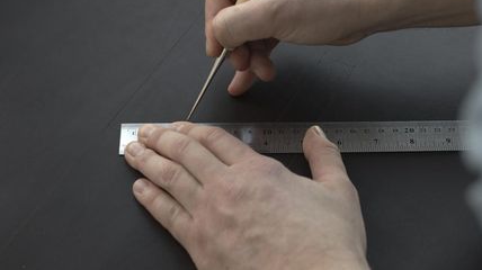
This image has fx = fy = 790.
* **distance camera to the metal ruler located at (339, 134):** 55.6 centimetres
